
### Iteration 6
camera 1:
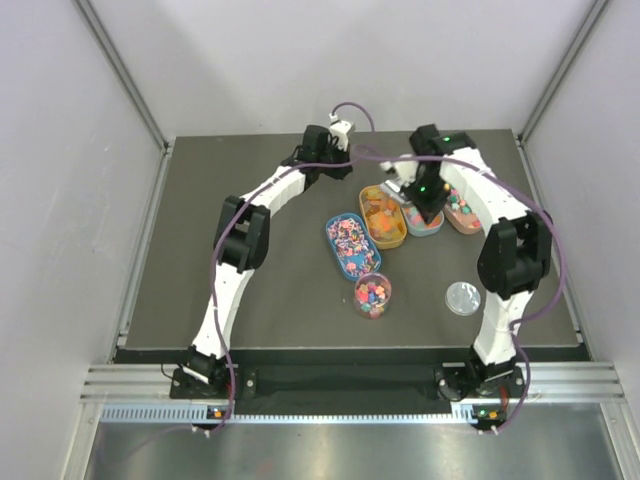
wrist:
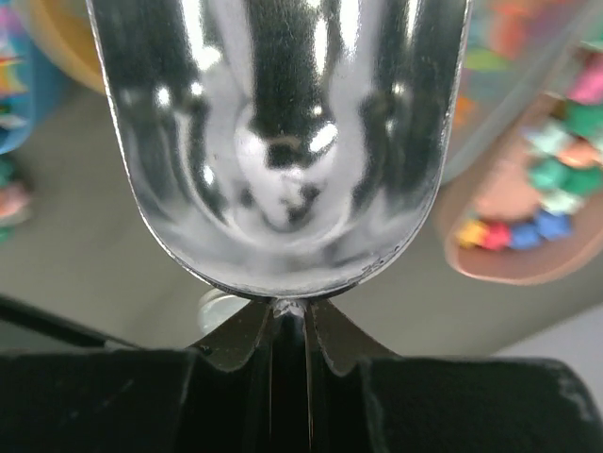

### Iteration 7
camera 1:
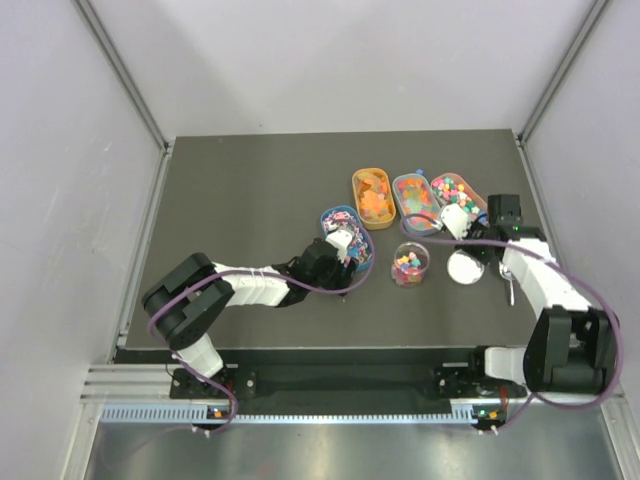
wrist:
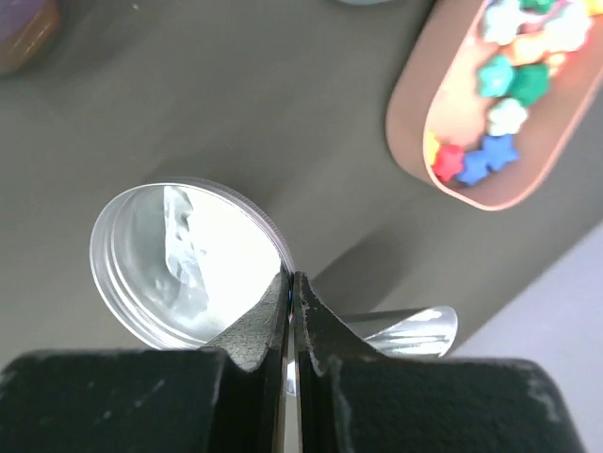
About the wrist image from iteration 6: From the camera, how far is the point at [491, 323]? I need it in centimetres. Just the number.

37.4

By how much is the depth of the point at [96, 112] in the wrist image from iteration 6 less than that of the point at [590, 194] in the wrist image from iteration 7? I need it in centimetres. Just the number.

9.9

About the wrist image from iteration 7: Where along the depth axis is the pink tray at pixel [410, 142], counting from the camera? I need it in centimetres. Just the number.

19.4

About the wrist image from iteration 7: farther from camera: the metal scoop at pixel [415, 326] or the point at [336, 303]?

point at [336, 303]

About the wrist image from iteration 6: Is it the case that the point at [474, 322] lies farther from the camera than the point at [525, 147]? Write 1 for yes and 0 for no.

1

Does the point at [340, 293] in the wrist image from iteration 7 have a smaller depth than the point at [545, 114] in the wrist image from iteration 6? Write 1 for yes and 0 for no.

0

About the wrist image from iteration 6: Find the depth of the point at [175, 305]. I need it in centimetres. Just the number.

34.0

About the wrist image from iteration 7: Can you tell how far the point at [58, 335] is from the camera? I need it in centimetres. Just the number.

19.8

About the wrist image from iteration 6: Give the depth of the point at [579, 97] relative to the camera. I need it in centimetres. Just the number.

18.8

